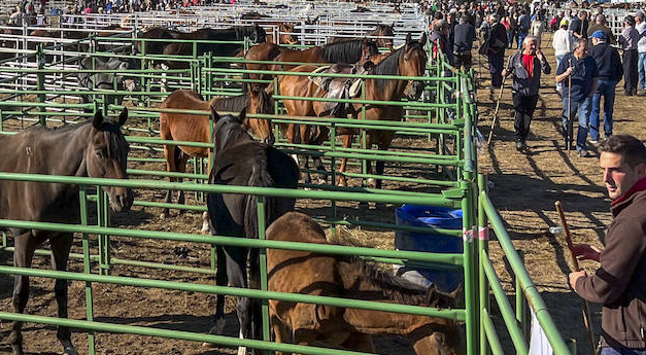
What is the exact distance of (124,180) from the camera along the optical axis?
6.40 m

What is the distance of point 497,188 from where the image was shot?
47.4 ft

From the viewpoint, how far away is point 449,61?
29671 millimetres

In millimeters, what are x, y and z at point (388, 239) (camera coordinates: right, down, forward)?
(726, 693, 11537)

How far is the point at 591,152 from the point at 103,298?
34.3ft

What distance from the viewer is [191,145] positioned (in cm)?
912

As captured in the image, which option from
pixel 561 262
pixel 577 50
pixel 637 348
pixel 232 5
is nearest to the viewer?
pixel 637 348

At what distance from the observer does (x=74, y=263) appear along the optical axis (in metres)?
9.79

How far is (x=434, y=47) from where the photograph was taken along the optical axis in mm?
22855

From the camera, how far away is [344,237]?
7040mm

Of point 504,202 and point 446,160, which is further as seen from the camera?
point 504,202

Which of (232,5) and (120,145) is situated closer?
(120,145)

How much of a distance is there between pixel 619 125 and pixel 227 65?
785 centimetres

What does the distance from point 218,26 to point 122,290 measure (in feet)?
71.2

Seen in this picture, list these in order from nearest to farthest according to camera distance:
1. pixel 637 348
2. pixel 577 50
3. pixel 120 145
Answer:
pixel 637 348 < pixel 120 145 < pixel 577 50

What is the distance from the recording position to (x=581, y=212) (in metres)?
13.1

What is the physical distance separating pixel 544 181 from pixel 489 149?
2697mm

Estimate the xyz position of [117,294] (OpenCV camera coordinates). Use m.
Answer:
(-1.90, 1.09, 9.33)

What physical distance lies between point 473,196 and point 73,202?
357cm

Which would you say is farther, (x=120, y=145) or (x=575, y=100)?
(x=575, y=100)

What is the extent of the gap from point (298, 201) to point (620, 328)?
773cm

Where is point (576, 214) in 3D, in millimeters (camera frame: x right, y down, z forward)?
(3090, 462, 12932)

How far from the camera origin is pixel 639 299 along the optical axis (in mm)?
4978
